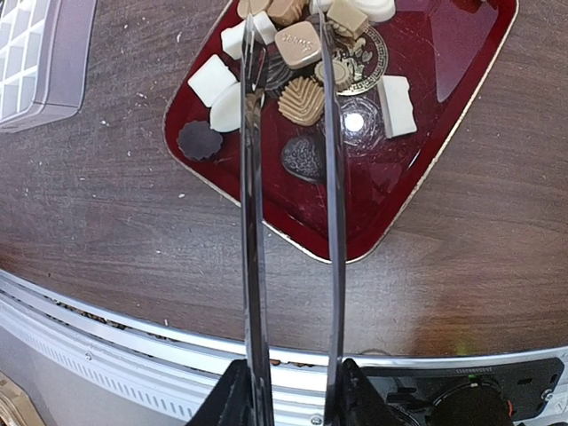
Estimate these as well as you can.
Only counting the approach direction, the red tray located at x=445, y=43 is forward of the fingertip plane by 12.9 centimeters.
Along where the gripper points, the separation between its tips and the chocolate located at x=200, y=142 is 12.6 centimeters.
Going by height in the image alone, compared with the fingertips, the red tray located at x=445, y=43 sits higher.
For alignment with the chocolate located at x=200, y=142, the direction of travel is left.
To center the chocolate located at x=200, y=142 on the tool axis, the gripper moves 5.9 centimeters to the left and 5.3 centimeters up.
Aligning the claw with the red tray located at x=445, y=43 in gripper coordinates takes 10.2 centimeters to the right and 12.4 centimeters up.
